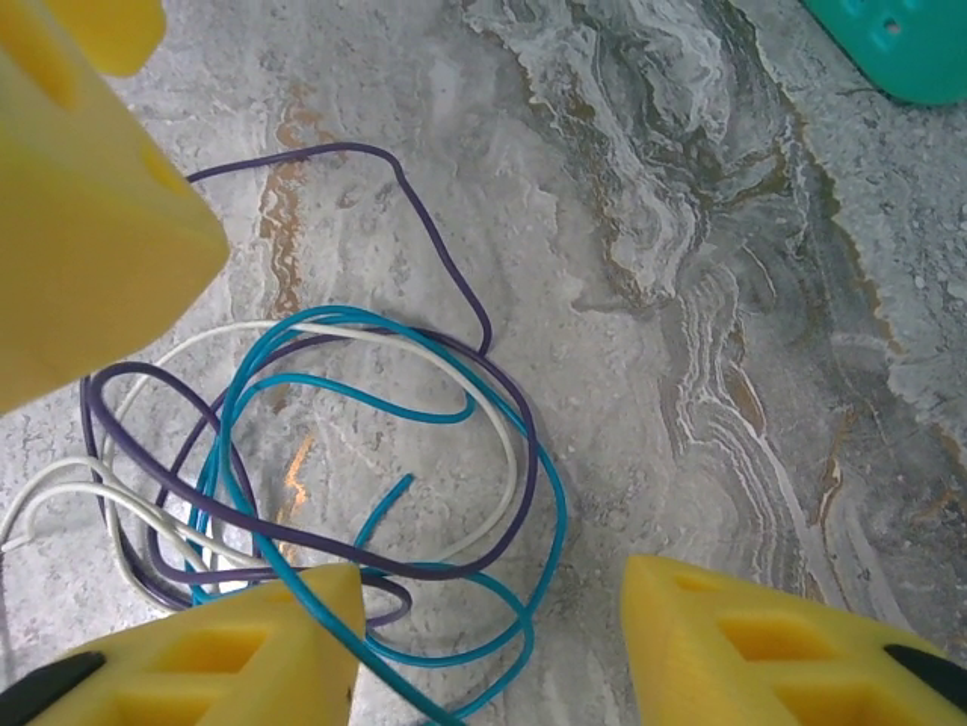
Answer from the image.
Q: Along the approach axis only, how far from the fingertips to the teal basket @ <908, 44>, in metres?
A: 0.072
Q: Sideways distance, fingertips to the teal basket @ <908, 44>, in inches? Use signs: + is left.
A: -3.5
